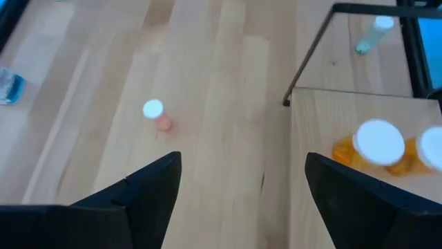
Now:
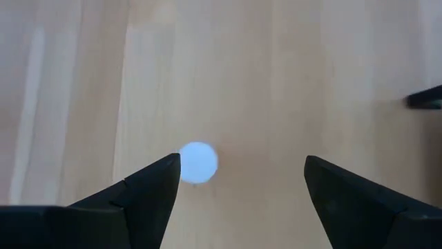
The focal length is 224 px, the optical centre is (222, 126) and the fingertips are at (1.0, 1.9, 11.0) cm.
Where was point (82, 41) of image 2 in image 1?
[107, 60]
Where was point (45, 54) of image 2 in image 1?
[85, 66]
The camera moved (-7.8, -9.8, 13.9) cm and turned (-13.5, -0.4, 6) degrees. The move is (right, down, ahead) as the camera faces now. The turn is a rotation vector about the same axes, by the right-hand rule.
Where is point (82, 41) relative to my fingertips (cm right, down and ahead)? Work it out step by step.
Match in image 1: (107, 60)
Lens distortion: small
With the camera's turn undone = (107, 60) rotated by (13.5, 0.4, -6) degrees = (88, 12)
Parallax in y = 12 - 41 = -29 px
Pixels from centre = 12 - 126 = -114 px
Depth = (focal length · move down - pixels from centre · move ahead) / parallax = (224 · (-9.8) - (-114) · 13.9) / (-29) = (-2195.2 - (-1584.6)) / (-29) = -610.6 / (-29) = 21.1 cm
Right of the camera ≈ -13.4 cm
Down from the camera ≈ -8.2 cm
From the fingertips = (right, down, depth) - fingertips = (-13.4, -8.2, 21.1) - (1.0, 1.9, 11.0) = (-14.4, -10.1, 10.1) cm
Between the fingers? no
